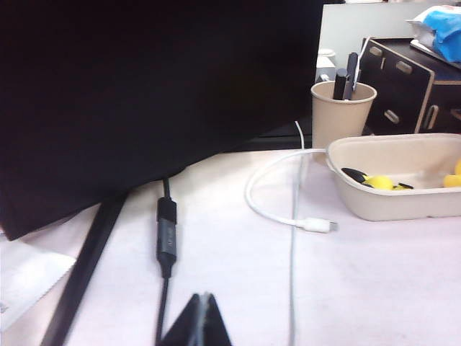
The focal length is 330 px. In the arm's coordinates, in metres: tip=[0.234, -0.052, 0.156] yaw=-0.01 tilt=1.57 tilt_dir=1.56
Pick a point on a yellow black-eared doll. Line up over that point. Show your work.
Yellow black-eared doll: at (376, 180)
Where the gripper would land: below the image
Offset right in the image ≈ 0.151 m
Offset up in the image ≈ 0.233 m
Image right, in the arm's axes = (cos(yaw), sin(yaw)) = (cos(-0.01), sin(-0.01)) = (1.000, -0.010)
Image up, in the arm's axes = (-sin(yaw), cos(yaw)) = (0.010, 1.000)
Move = offset right × image right + offset up × image up = 0.151 × (1.000, -0.010) + 0.233 × (0.010, 1.000) = (0.153, 0.231) m
Target = tip + move = (0.234, -0.052) + (0.153, 0.231) = (0.387, 0.179) m
Distance to move = √(0.153² + 0.231²) = 0.277 m
Lined up to begin with (within 0.02 m)? 0.277 ≥ 0.02, so no
